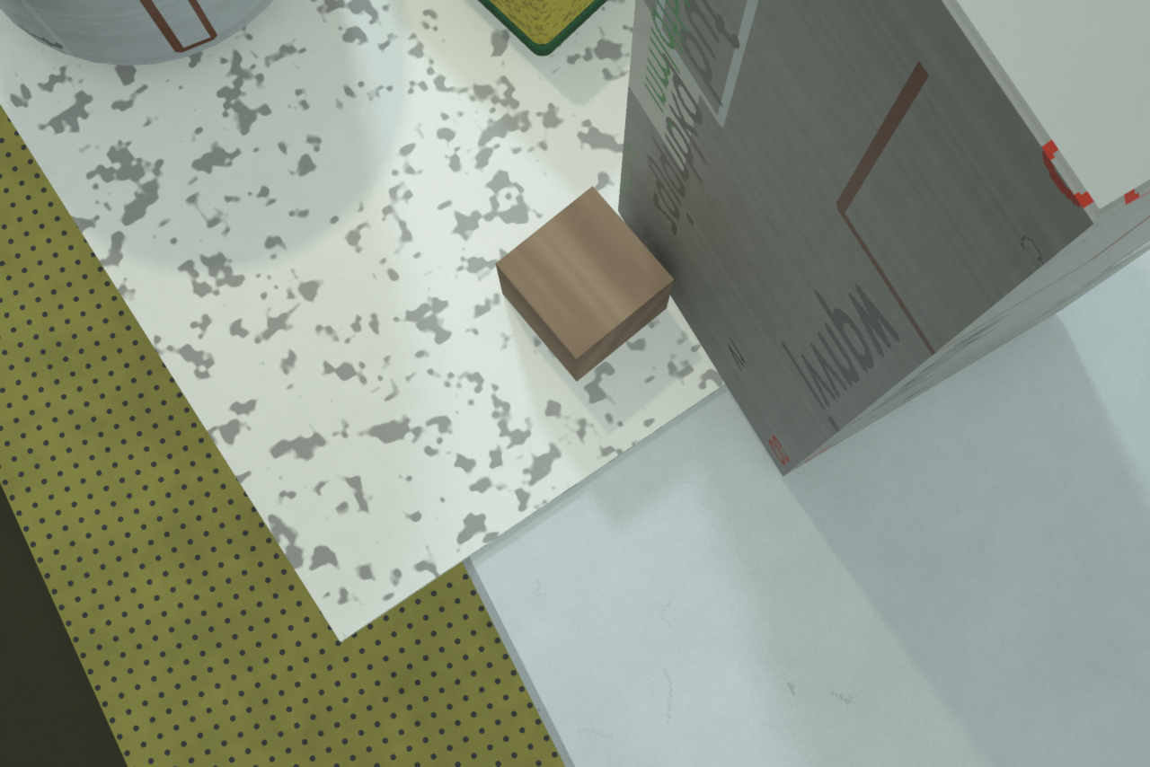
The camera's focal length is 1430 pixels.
Question: For this image, determine the depth of the point at (113, 30). (in cm) A rough figure will do.
Answer: About 31 cm

Question: depth check: the point at (763, 365) beyond the point at (694, 16)? (yes/no)
Answer: Yes

Question: Find the distance between the block near (584, 283) and the point at (763, 365). (in cm) A rough figure will do.
Answer: About 4 cm

Question: What's the range from the camera to the block near (584, 283)? (in cm) A rough figure will do.
Answer: About 30 cm

Question: Estimate the distance between the camera and the point at (539, 6). (in cm) A rough figure will do.
Answer: About 31 cm

